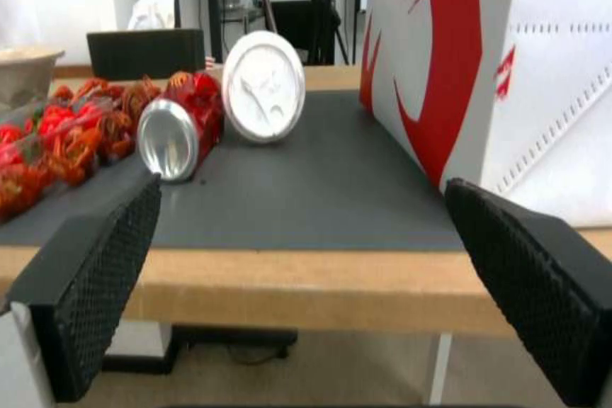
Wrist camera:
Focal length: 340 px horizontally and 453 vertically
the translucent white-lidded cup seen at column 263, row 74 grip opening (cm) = 8.8
